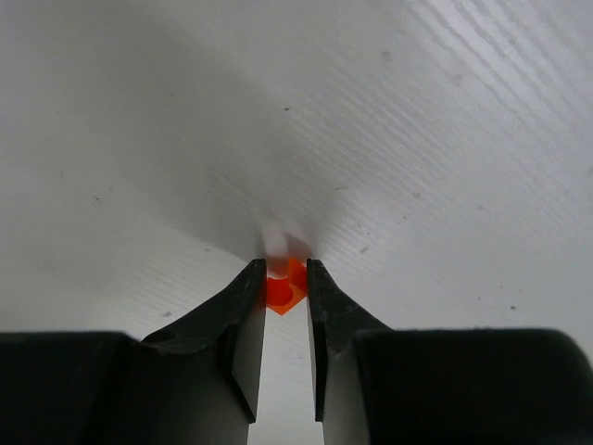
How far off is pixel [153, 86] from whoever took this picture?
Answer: 10.9 cm.
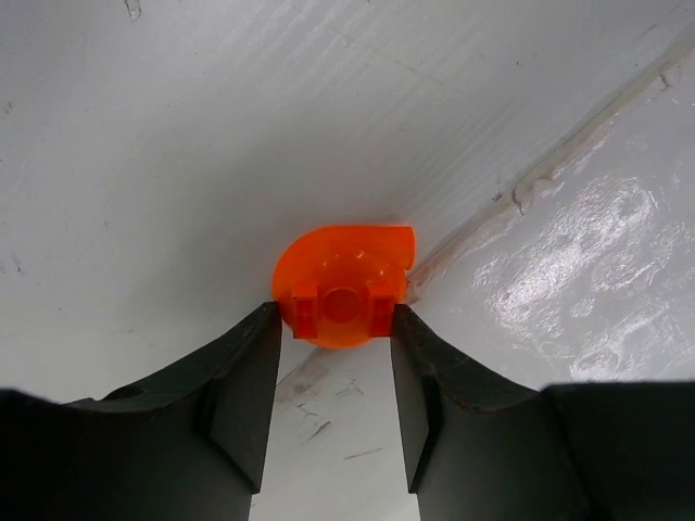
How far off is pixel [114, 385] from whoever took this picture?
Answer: 15.6 cm.
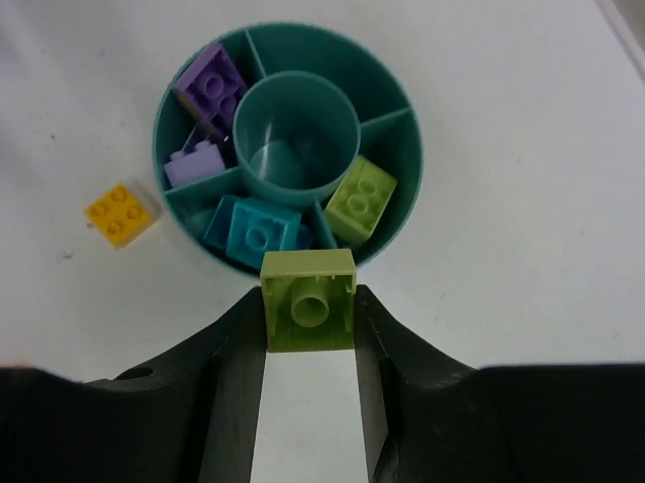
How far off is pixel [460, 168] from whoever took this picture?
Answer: 33.7 cm.
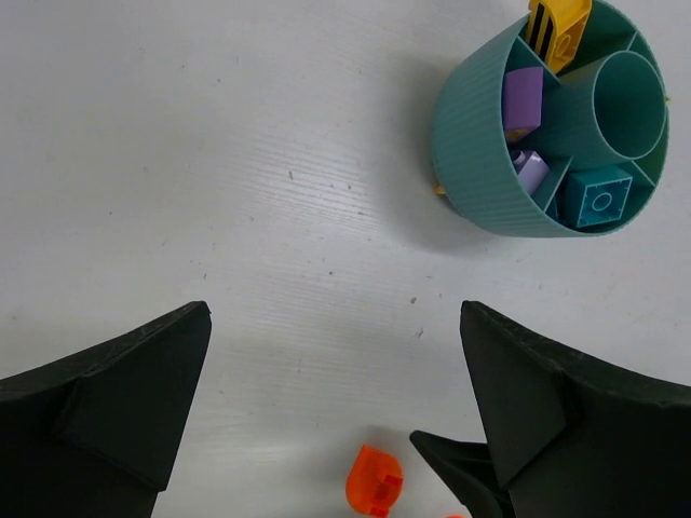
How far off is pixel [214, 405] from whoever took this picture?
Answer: 27.3 cm.
